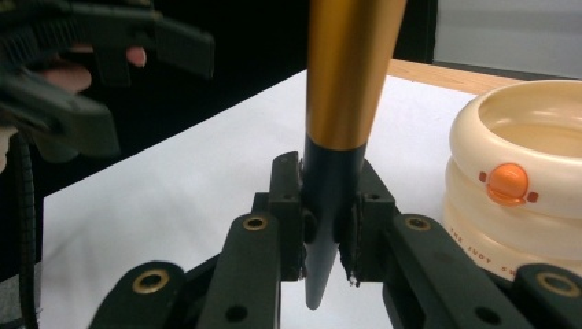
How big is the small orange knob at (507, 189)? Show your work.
Physical size: about 2.1 cm
Edge pixels: (507, 163), (507, 206)
Size in pixels = 206 - 163 = 43 px
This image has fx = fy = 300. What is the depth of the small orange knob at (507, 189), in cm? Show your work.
Depth = focal length * physical size / size in pixels = 300 * 2.1 / 43 = 14.7 cm
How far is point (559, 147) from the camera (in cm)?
19.0
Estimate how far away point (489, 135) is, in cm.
15.7
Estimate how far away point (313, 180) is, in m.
0.077
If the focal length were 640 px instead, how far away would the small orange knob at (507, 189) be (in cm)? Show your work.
Depth = focal length * physical size / size in pixels = 640 * 2.1 / 43 = 31.3 cm
